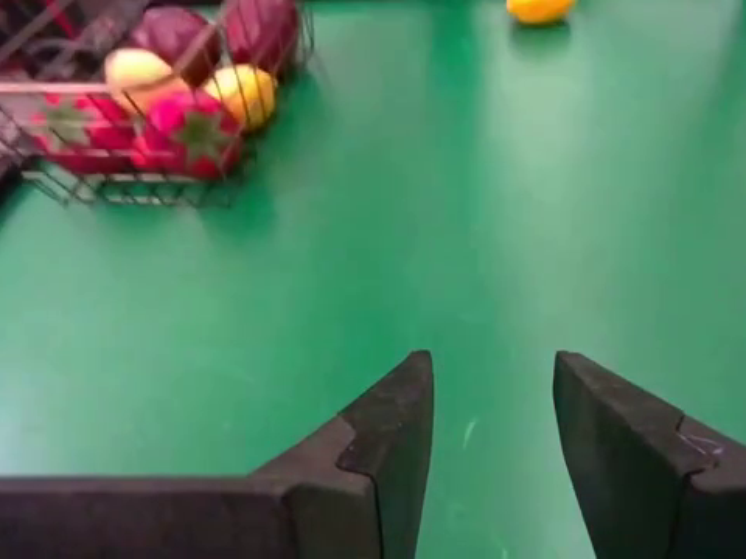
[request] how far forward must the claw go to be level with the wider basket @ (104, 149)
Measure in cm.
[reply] 31.4 centimetres
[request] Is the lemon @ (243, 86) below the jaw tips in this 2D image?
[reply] No
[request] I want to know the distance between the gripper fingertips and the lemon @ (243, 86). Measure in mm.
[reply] 408 millimetres
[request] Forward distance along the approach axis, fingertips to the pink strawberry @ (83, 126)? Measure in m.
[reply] 0.308 metres
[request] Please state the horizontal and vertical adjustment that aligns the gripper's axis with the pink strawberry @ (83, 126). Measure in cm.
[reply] Left: 29.5 centimetres, up: 3.9 centimetres
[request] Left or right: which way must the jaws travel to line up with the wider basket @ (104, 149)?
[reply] Left
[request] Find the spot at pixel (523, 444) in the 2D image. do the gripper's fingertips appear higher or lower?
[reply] Higher
